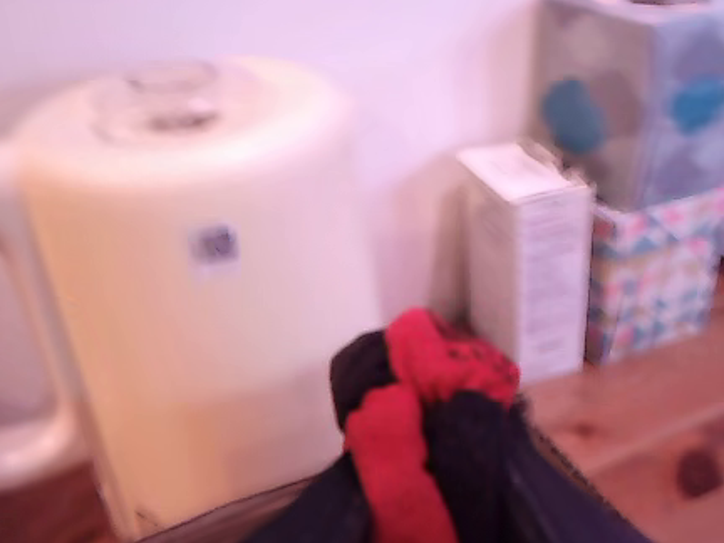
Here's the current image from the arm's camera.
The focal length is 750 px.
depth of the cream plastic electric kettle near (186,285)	289 mm
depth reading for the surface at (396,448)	100 mm
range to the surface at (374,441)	101 mm
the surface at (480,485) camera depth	95 mm
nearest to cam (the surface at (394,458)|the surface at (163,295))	the surface at (394,458)
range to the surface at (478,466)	96 mm
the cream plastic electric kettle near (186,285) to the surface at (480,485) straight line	211 mm
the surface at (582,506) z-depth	92 mm
